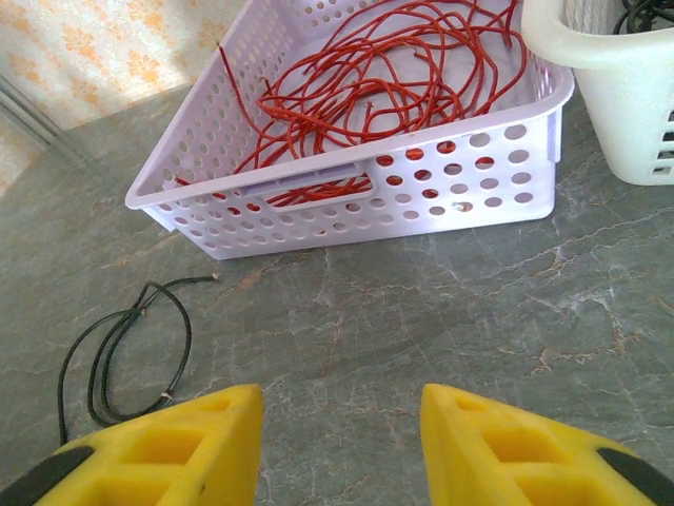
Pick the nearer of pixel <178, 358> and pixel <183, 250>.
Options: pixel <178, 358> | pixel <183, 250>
pixel <178, 358>

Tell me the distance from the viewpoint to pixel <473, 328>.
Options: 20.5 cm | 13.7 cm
20.5 cm

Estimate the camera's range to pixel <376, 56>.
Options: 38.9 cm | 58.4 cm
38.9 cm

